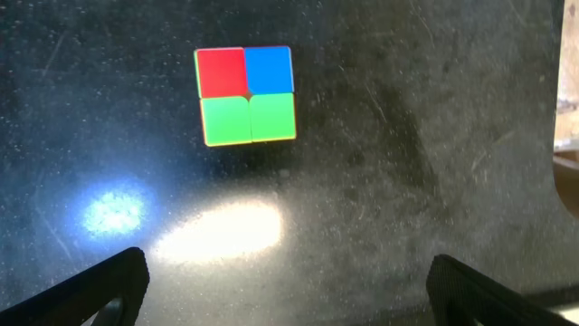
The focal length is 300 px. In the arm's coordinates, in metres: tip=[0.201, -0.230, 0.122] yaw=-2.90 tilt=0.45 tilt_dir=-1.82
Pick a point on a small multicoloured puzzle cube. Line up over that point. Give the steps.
Small multicoloured puzzle cube: at (244, 75)
Spot straight below the gripper: (254, 190)
Error right in the picture ≈ -0.010 m
Error up in the picture ≈ 0.071 m
Picture right, in the arm's axes = (cos(yaw), sin(yaw)) = (cos(-2.90), sin(-2.90)) = (-0.971, -0.239)
Picture up, in the arm's axes = (-sin(yaw), cos(yaw)) = (0.239, -0.971)
Move = error right × picture right + error up × picture up = -0.010 × (-0.971, -0.239) + 0.071 × (0.239, -0.971) = (0.027, -0.067) m
Target = tip + move = (0.201, -0.230) + (0.027, -0.067) = (0.228, -0.297) m
Length of the move = √(0.027² + (-0.067)²) = 0.072 m
Lined up already (within 0.02 m)? 0.072 ≥ 0.02, so no
